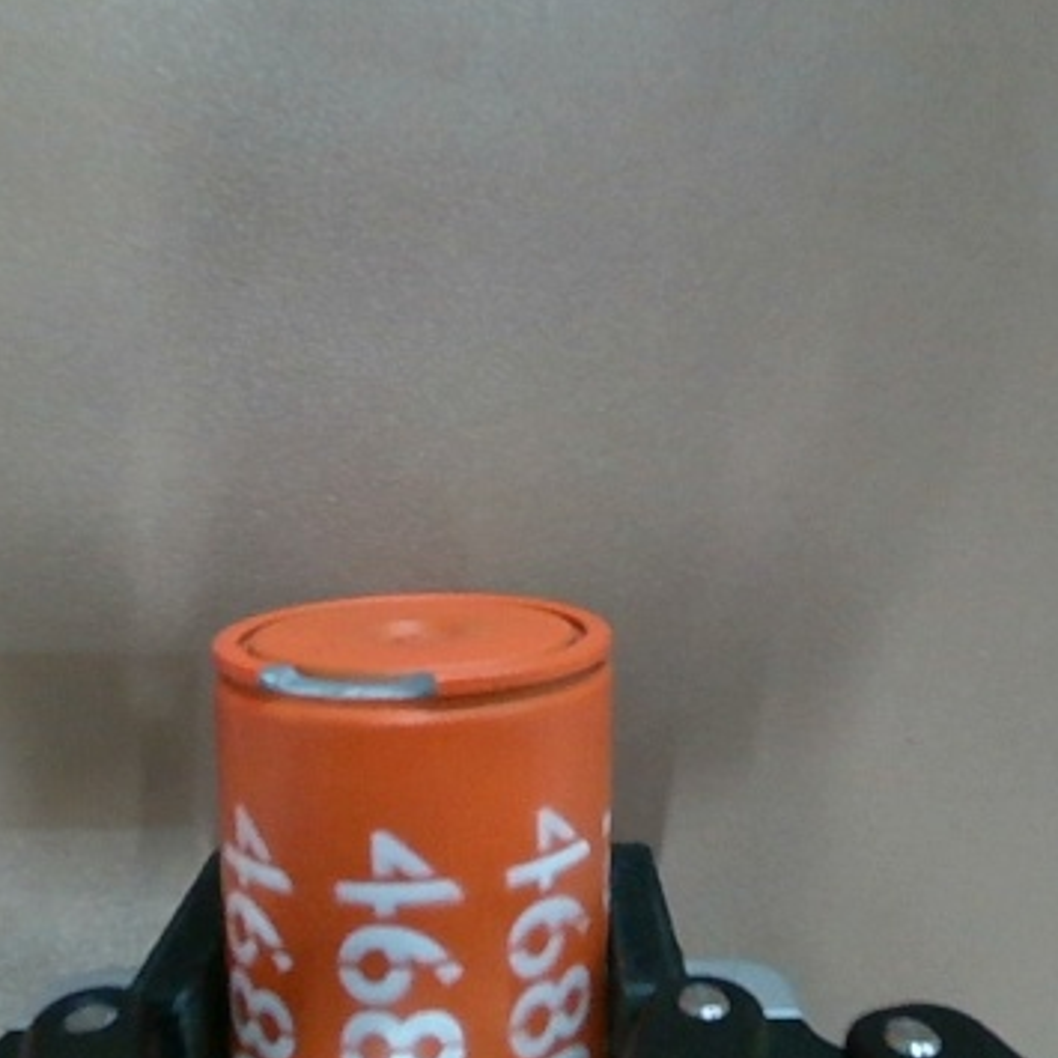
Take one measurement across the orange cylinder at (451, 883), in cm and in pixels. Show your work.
True span ≈ 4.0 cm
Opposite edges: (225, 883), (606, 883)
Span in the image = 606 − 225 = 381 px
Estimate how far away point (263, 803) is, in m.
0.115
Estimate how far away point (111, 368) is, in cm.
14.7
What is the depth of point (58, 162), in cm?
14.5
